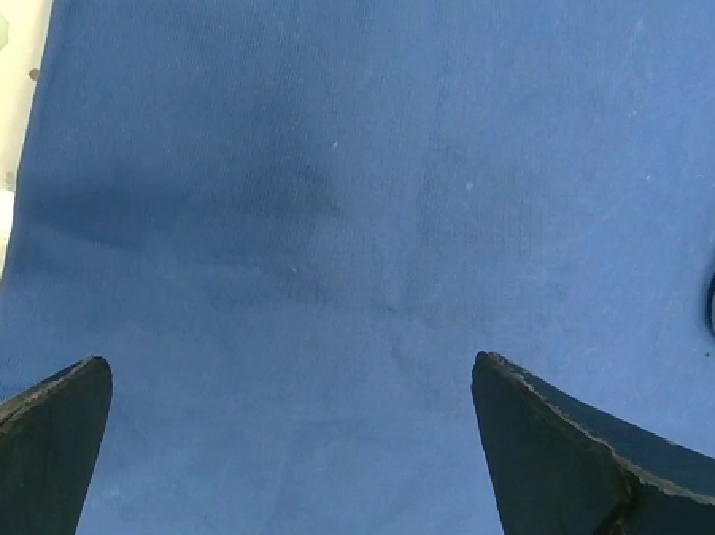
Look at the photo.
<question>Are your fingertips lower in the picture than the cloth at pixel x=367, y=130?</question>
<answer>yes</answer>
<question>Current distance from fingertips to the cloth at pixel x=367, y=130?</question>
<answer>7.5 cm</answer>
